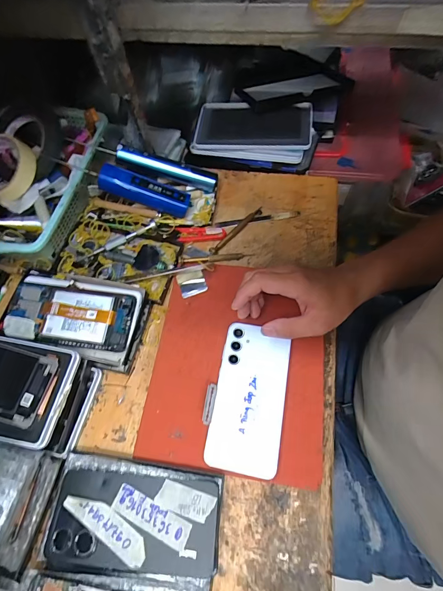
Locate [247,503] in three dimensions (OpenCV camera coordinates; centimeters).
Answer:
(2.6, 21.1, 34.1)

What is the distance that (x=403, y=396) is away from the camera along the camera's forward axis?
1.135ft

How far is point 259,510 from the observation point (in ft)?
1.11

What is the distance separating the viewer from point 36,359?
356mm

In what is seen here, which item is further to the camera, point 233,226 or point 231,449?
point 233,226

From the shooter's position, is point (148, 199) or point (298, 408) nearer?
point (298, 408)

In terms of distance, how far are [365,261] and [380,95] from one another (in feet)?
1.31

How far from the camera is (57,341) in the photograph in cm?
39.3

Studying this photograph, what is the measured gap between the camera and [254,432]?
35.4 centimetres

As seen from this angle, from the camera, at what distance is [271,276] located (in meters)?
0.35

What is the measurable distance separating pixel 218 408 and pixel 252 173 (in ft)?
1.17

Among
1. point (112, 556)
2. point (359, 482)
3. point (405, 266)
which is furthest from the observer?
point (359, 482)

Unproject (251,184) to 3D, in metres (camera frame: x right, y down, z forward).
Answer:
(0.048, -0.177, 0.510)

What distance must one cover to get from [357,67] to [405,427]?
1.948 feet

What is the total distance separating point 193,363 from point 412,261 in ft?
0.92

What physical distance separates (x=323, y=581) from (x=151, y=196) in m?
0.47

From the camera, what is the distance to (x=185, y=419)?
0.37 m

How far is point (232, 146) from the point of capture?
1.594 feet

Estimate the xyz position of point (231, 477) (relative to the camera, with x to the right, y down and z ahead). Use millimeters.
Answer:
(11, 191, 350)

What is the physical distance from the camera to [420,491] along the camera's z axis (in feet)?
1.02

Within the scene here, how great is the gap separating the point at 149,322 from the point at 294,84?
46.4cm

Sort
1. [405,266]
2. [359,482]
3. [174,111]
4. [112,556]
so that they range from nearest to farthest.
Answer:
[112,556], [405,266], [359,482], [174,111]

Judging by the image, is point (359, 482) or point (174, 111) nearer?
point (359, 482)
